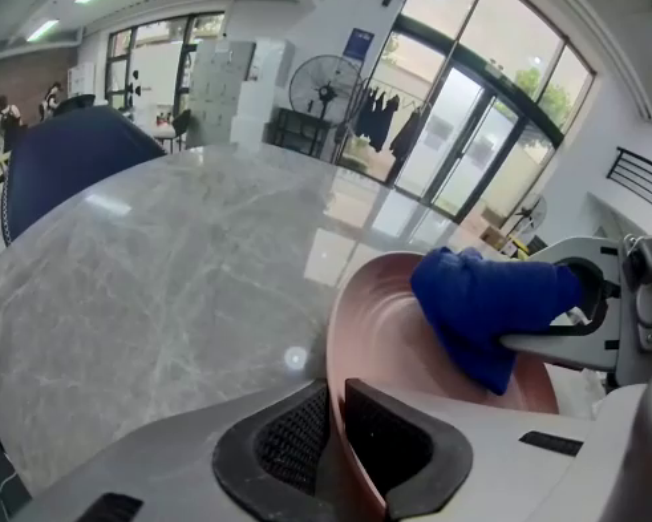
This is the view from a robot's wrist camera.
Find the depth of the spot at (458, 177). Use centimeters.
308
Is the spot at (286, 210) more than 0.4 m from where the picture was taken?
No
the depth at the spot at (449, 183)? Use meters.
3.19
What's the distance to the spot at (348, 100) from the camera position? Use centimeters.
239
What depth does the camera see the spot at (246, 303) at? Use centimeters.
14
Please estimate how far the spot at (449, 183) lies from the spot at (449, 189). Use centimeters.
10
